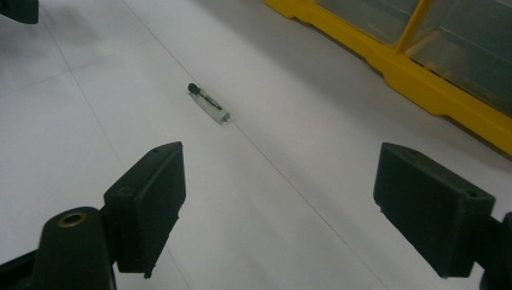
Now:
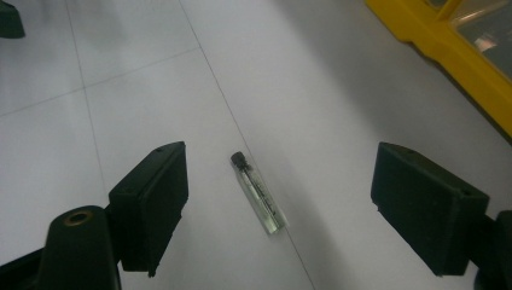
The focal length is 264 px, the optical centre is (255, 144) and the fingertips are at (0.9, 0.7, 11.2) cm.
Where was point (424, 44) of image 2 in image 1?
[300, 14]
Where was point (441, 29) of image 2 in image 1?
[306, 2]
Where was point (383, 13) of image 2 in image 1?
[274, 4]
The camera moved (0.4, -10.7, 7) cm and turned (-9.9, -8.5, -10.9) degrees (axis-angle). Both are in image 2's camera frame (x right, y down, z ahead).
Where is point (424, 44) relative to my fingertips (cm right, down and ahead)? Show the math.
In image 1: (300, 14)
Lens distortion: small
With the camera's turn undone = (300, 14) rotated by (9.9, 8.5, 10.9) degrees = (382, -39)
Shift in y = -39 − 44 = -83 px
Pixels from centre = -39 − 144 = -183 px
Depth = (focal length × move down − pixels from centre × move ahead) ÷ shift = (264 × (-10.7) − (-183) × 7) ÷ (-83) = (-2824.8 − (-1281)) ÷ (-83) = -1543.8 ÷ (-83) = 18.6 cm
Right of the camera ≈ 12.1 cm
Down from the camera ≈ -7.2 cm
From the fingertips = (right, down, depth) − fingertips = (12.1, -7.2, 18.6) − (0.9, 0.7, 11.2) = (11.2, -7.9, 7.4) cm
Between the fingers? no
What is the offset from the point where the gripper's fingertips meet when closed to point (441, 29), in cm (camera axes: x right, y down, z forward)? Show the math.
In image 1: (306, 2)
Lens distortion: small
With the camera's turn undone = (306, 2) rotated by (9.9, 8.5, 10.9) degrees = (393, -54)
Shift in y = -54 − 29 = -83 px
Pixels from centre = -54 − 144 = -198 px
Depth = (focal length × move down − pixels from centre × move ahead) ÷ shift = (264 × (-10.7) − (-198) × 7) ÷ (-83) = (-2824.8 − (-1386)) ÷ (-83) = -1438.8 ÷ (-83) = 17.3 cm
Right of the camera ≈ 12.4 cm
Down from the camera ≈ -7.6 cm
From the fingertips = (right, down, depth) − fingertips = (12.4, -7.6, 17.3) − (0.9, 0.7, 11.2) = (11.5, -8.3, 6.1) cm
Between the fingers? no
